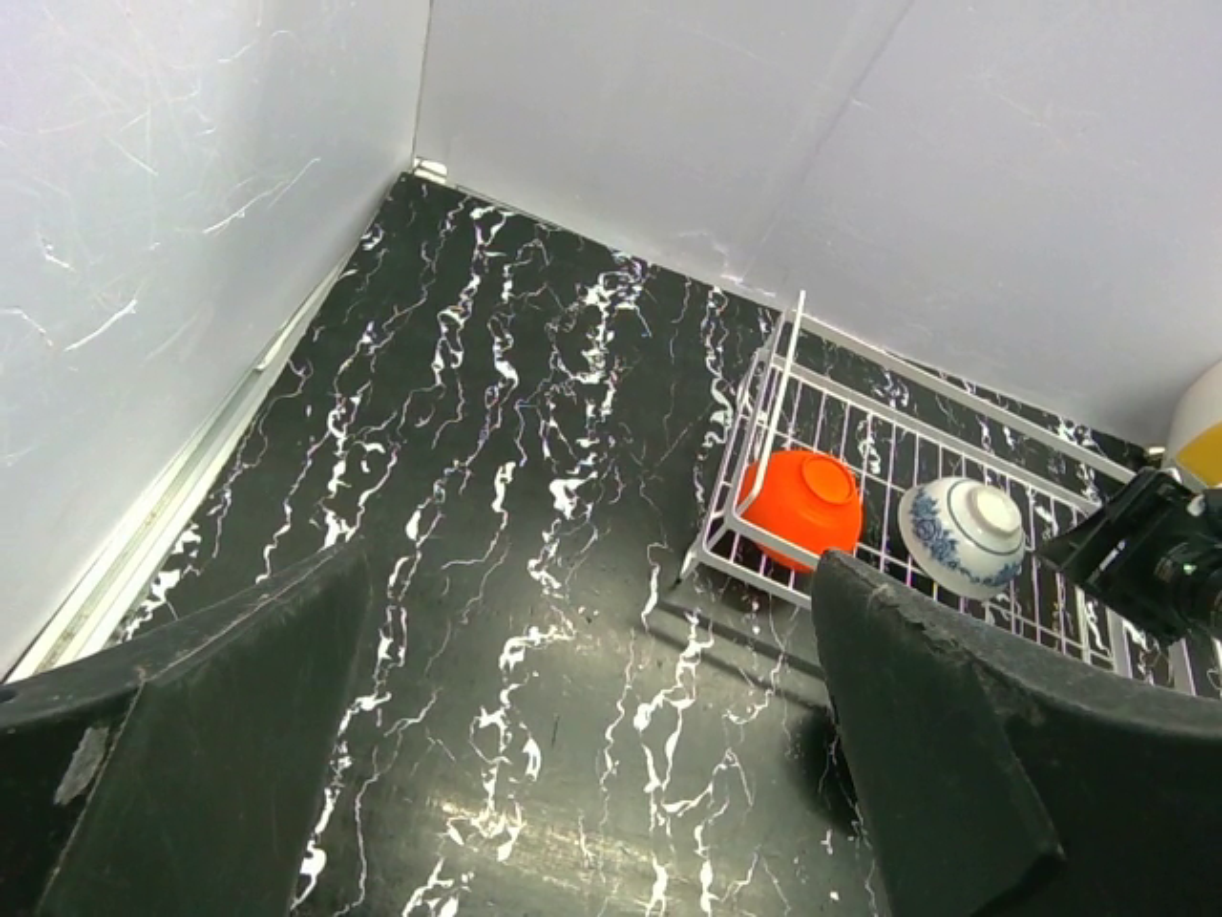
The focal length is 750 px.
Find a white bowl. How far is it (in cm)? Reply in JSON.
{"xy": [961, 526], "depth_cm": 62.3}
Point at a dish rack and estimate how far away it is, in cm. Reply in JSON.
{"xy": [888, 463], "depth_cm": 78.5}
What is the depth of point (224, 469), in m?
0.56
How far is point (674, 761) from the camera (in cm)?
53.7
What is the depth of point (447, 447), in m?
0.63
